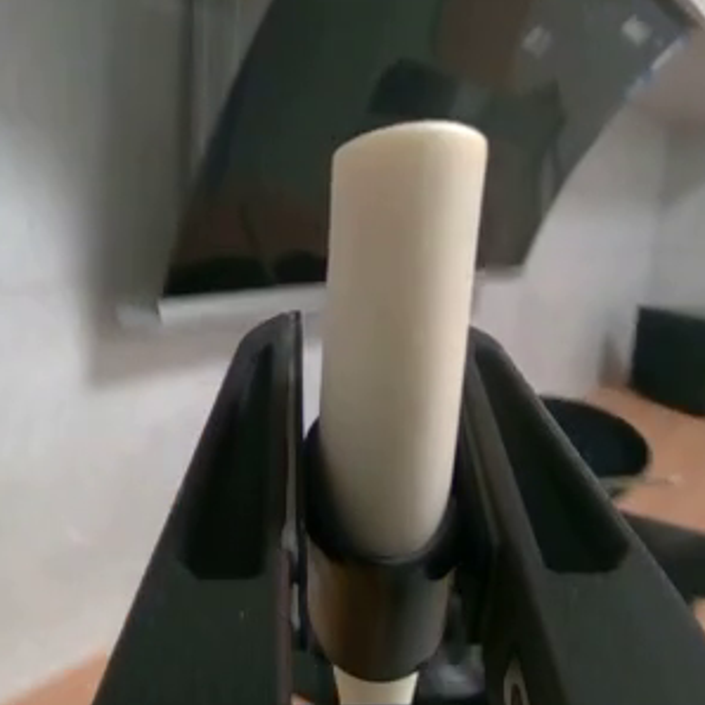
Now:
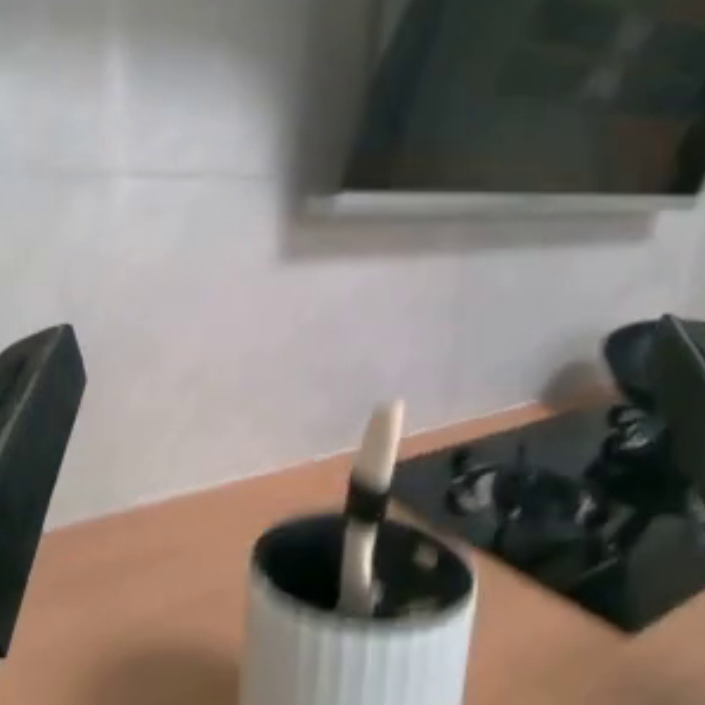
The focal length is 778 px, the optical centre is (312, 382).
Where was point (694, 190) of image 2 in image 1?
[519, 261]
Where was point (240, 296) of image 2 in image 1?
[37, 439]
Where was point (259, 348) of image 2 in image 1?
[67, 498]
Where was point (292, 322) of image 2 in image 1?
[106, 458]
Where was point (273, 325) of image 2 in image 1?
[83, 466]
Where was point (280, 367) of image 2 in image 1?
[96, 515]
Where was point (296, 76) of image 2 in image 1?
[91, 159]
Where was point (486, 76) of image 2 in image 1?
[327, 158]
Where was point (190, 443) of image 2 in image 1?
out of view
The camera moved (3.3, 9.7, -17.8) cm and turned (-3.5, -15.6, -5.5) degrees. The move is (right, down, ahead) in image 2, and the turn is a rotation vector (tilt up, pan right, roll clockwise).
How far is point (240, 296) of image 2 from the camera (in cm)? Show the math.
Same point in image 1: (37, 439)
Lens distortion: small
Corrected for the turn = (37, 439) rotated by (3.5, 15.6, 5.5) degrees = (258, 374)
Disparity in y = 374 - 296 = 78 px
Pixels from centre = 374 - 382 = -8 px
Depth = (focal length · move down - pixels from centre · move ahead) / disparity = (778 · 9.7 - (-8) · (-17.8)) / 78 = (7546.6 - 142.4) / 78 = 7404.2 / 78 = 94.9 cm
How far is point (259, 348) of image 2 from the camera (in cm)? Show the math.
Same point in image 1: (67, 498)
Lens distortion: small
Corrected for the turn = (67, 498) rotated by (3.5, 15.6, 5.5) degrees = (280, 432)
Disparity in y = 432 - 348 = 84 px
Pixels from centre = 432 - 382 = 50 px
Depth = (focal length · move down - pixels from centre · move ahead) / disparity = (778 · 9.7 - 50 · (-17.8)) / 84 = (7546.6 - (-890)) / 84 = 8436.6 / 84 = 100.4 cm
